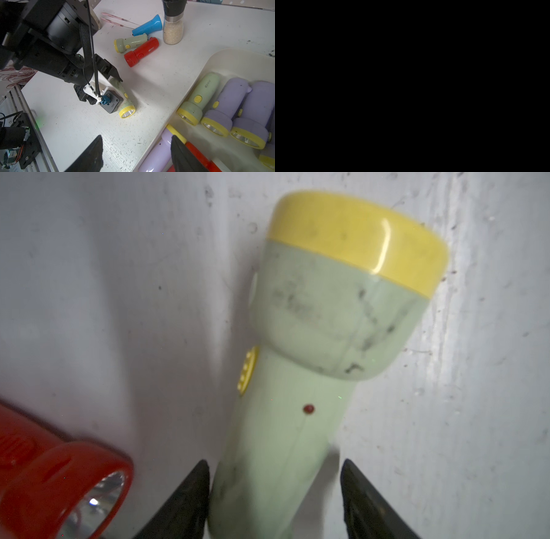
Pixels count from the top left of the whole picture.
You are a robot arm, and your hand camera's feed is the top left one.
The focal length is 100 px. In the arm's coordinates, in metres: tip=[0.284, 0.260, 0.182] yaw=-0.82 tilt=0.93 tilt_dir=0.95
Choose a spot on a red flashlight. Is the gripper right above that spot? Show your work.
Red flashlight: at (143, 50)
Going straight down, the gripper lands at: (154, 136)
Gap right in the picture: about -0.017 m
Gap up in the picture: about 0.231 m
Picture right, in the arm's axes = (cos(yaw), sin(yaw)) = (cos(-0.82), sin(-0.82)) = (0.682, -0.731)
Picture up, in the arm's axes = (-sin(yaw), cos(yaw)) = (0.731, 0.682)
Move = gap right * picture right + gap up * picture up = -0.017 * (0.682, -0.731) + 0.231 * (0.731, 0.682) = (0.157, 0.170) m
Goal = tip + move = (0.284, 0.260) + (0.157, 0.170) = (0.441, 0.430) m
Distance to move = sqrt(0.157^2 + 0.170^2) = 0.231 m
Lined up (within 0.02 m)? 0.231 >= 0.02, so no
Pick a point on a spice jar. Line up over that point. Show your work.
Spice jar: at (172, 32)
Going straight down, the gripper lands at: (154, 136)
Gap right in the picture: about 0.077 m
Gap up in the picture: about 0.261 m
Picture right, in the arm's axes = (cos(yaw), sin(yaw)) = (cos(-0.82), sin(-0.82)) = (0.682, -0.731)
Picture up, in the arm's axes = (-sin(yaw), cos(yaw)) = (0.731, 0.682)
Move = gap right * picture right + gap up * picture up = 0.077 * (0.682, -0.731) + 0.261 * (0.731, 0.682) = (0.243, 0.122) m
Goal = tip + move = (0.284, 0.260) + (0.243, 0.122) = (0.527, 0.382) m
Distance to move = sqrt(0.243^2 + 0.122^2) = 0.272 m
Lined up to begin with (within 0.02 m)? 0.272 >= 0.02, so no
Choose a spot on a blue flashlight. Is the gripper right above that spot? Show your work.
Blue flashlight: at (147, 26)
Going straight down, the gripper lands at: (154, 136)
Gap right in the picture: about 0.002 m
Gap up in the picture: about 0.325 m
Picture right, in the arm's axes = (cos(yaw), sin(yaw)) = (cos(-0.82), sin(-0.82)) = (0.682, -0.731)
Picture up, in the arm's axes = (-sin(yaw), cos(yaw)) = (0.731, 0.682)
Move = gap right * picture right + gap up * picture up = 0.002 * (0.682, -0.731) + 0.325 * (0.731, 0.682) = (0.239, 0.220) m
Goal = tip + move = (0.284, 0.260) + (0.239, 0.220) = (0.523, 0.480) m
Distance to move = sqrt(0.239^2 + 0.220^2) = 0.325 m
Lined up (within 0.02 m)? 0.325 >= 0.02, so no
